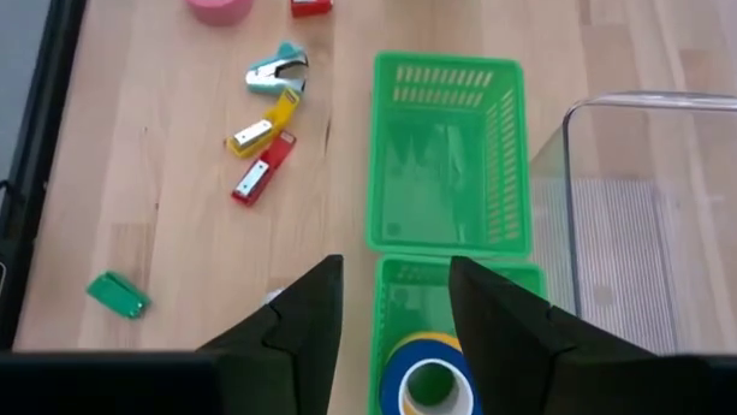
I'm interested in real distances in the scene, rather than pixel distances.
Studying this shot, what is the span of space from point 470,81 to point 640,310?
9.03 inches

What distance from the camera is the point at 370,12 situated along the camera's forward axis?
36.7cm

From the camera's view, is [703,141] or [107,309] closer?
[107,309]

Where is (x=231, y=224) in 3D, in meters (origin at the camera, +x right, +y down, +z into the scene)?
(-0.111, 0.014, 0.315)

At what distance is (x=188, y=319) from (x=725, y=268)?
43.7cm

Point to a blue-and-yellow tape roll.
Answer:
[423, 385]

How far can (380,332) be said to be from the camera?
0.888 ft

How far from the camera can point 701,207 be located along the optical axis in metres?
0.335

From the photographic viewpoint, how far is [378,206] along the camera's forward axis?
315 mm

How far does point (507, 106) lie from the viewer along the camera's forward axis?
0.998 feet

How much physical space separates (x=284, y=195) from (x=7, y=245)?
0.695 ft

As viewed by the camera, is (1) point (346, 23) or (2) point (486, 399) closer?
(2) point (486, 399)

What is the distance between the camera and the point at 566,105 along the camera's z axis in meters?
0.353

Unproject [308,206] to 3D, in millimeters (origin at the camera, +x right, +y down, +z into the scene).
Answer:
(-50, -1, 321)

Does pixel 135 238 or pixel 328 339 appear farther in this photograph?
pixel 135 238

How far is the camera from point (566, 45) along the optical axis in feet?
1.206

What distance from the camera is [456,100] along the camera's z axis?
33.3 cm

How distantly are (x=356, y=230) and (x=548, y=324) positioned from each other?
25.4 centimetres

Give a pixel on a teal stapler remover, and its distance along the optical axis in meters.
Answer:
[279, 67], 0.338 meters
